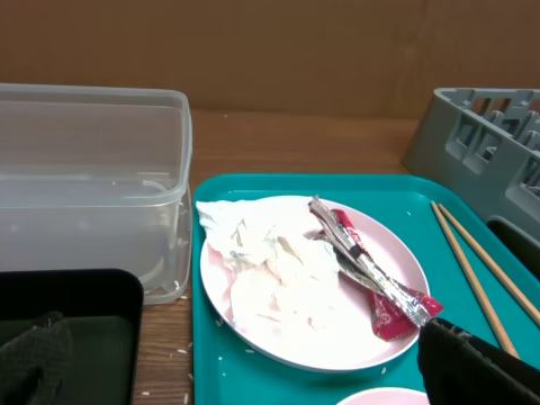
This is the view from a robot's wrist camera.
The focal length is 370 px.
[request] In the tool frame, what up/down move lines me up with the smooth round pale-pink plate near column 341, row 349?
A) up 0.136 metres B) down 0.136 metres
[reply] B) down 0.136 metres
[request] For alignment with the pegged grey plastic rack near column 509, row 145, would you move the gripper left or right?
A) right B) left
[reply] A) right
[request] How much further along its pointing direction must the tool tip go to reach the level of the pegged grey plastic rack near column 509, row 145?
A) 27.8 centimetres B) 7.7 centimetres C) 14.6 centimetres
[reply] A) 27.8 centimetres
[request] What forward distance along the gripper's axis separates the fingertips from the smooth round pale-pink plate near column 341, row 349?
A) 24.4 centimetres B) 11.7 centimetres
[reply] B) 11.7 centimetres
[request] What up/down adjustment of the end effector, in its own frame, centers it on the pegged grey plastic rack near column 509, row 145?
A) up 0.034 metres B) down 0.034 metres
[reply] B) down 0.034 metres
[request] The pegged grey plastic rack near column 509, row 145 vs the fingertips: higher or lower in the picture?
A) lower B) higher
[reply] B) higher
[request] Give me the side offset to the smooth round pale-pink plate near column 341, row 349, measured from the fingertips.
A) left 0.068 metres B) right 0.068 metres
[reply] B) right 0.068 metres
